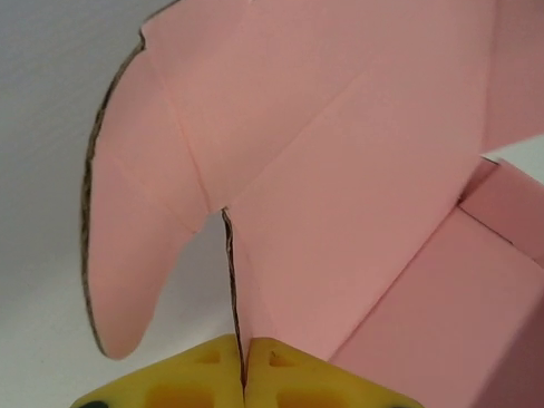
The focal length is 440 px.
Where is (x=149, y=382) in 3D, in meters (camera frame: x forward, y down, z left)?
(0.070, 0.029, 0.020)

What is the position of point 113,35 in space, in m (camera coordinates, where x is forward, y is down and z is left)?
(0.210, -0.084, 0.079)

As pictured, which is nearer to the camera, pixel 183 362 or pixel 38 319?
pixel 183 362

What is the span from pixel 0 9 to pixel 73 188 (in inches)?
3.75

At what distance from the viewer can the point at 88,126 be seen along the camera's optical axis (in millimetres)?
197

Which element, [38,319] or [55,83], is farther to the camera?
[55,83]

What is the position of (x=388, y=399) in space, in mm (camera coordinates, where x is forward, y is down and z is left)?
(67, 29, -17)

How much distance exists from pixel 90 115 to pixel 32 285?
0.264 feet

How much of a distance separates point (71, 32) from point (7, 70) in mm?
35

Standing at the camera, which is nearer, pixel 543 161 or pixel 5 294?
pixel 5 294

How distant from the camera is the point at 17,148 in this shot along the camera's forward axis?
0.186 m

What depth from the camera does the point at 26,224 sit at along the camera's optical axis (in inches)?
7.09

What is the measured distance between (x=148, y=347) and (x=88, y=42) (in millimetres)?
146

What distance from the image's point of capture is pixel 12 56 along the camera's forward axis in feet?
0.636

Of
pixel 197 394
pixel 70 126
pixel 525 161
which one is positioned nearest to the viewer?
pixel 197 394

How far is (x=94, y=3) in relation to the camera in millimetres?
211

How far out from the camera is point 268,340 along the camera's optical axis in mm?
87

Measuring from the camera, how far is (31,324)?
6.80 inches

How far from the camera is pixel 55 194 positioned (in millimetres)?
186

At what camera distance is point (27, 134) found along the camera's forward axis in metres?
0.188

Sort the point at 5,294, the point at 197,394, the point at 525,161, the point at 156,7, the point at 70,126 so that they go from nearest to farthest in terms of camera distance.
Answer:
the point at 197,394
the point at 5,294
the point at 70,126
the point at 156,7
the point at 525,161

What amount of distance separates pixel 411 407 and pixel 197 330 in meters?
0.139

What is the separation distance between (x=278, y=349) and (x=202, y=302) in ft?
0.383
